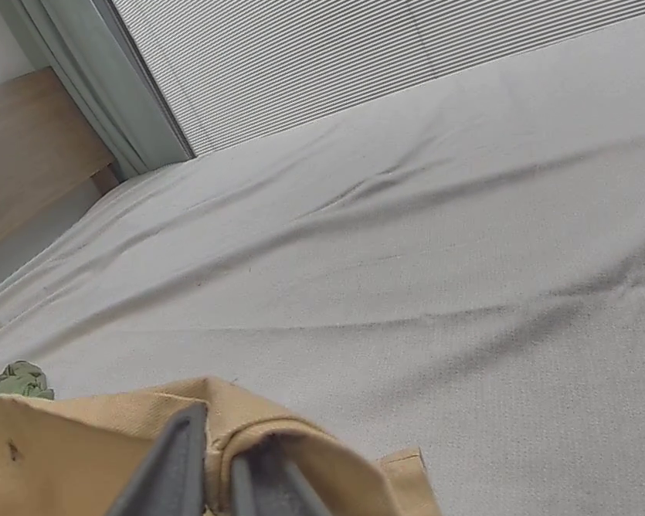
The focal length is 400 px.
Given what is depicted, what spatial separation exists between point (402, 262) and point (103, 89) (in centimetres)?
106.0

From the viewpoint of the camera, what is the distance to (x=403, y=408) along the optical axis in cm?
23.6

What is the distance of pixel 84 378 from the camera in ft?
1.20

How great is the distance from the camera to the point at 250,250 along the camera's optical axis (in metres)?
0.46

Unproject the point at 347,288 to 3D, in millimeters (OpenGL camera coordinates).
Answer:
(21, -26, -345)

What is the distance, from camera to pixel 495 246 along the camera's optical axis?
0.32 m

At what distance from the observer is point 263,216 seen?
0.54 m

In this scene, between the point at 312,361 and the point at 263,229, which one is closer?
the point at 312,361

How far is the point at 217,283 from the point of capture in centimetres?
43.1

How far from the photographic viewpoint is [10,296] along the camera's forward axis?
65.6 cm

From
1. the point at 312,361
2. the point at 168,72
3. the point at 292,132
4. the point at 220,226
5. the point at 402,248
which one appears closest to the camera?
the point at 312,361

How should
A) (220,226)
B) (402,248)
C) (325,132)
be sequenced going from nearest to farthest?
1. (402,248)
2. (220,226)
3. (325,132)

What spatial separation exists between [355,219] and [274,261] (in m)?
0.10

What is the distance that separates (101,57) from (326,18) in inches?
25.23

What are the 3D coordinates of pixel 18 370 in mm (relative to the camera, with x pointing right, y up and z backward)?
(-356, -151, -390)

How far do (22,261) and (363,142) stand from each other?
92.6cm

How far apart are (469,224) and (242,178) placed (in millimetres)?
491

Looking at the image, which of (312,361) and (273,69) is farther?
(273,69)

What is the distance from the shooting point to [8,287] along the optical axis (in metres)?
0.71

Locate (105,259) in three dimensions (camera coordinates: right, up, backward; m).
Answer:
(-0.373, -0.011, -0.628)

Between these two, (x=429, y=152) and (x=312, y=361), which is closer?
(x=312, y=361)

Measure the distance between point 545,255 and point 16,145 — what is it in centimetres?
119.7

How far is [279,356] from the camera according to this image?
1.009 feet
